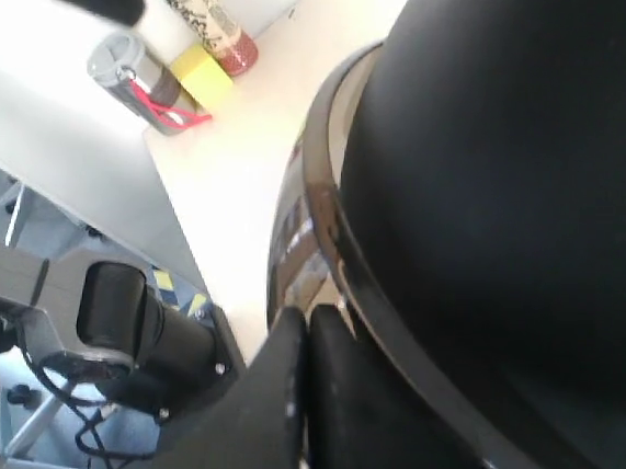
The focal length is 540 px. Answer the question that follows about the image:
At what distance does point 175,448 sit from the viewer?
69 mm

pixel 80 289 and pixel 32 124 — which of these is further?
pixel 32 124

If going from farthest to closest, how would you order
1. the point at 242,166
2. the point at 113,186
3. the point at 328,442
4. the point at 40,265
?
1. the point at 113,186
2. the point at 242,166
3. the point at 40,265
4. the point at 328,442

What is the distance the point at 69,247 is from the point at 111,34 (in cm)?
173.7

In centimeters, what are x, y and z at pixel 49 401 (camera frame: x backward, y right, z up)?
(-172.1, -81.3, -51.4)

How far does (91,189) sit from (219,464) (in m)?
1.050

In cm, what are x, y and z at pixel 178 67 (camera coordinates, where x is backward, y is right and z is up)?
(-88.2, -22.3, 27.7)

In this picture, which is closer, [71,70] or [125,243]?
[71,70]

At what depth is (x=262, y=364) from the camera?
9.1cm

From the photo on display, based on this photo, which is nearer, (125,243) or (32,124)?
(32,124)

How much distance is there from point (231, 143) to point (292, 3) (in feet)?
1.002

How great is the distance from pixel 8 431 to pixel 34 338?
1.519 metres

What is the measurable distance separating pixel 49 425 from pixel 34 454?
9.1 centimetres

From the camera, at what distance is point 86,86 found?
87.6cm

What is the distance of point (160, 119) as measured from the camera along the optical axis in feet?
2.856

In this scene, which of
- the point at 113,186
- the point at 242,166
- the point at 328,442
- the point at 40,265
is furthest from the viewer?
the point at 113,186

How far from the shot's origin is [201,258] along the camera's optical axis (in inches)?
28.38

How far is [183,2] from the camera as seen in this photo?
79.1 centimetres

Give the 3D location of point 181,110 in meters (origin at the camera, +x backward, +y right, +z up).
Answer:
(-0.875, -0.215, 0.204)

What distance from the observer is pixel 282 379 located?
0.086 m

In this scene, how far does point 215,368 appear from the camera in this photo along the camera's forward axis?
58.5cm

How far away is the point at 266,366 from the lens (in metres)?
0.090

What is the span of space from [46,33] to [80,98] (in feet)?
0.399
